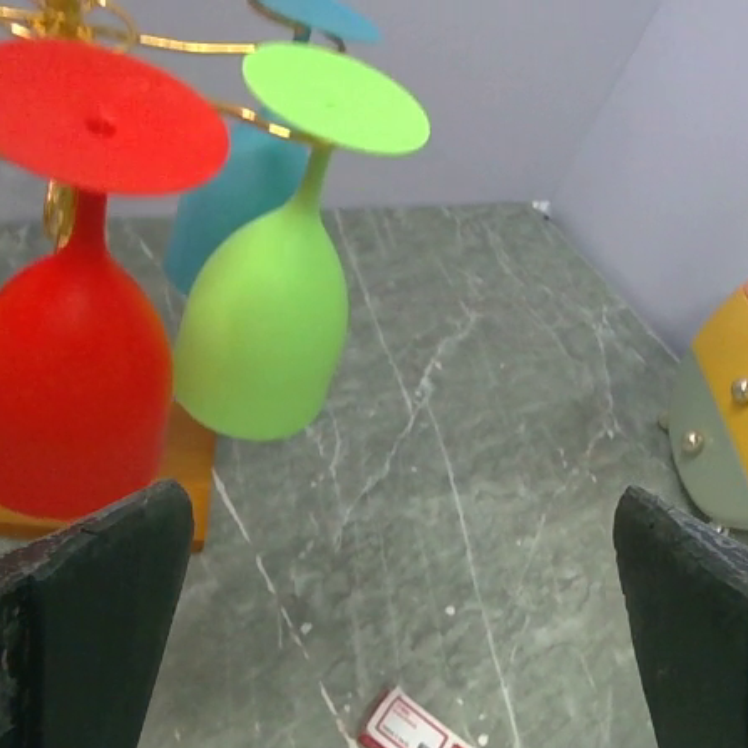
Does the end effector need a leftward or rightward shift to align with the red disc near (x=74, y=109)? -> Left for the red disc near (x=74, y=109).
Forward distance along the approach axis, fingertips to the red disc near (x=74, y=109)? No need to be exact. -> 12 centimeters or so.
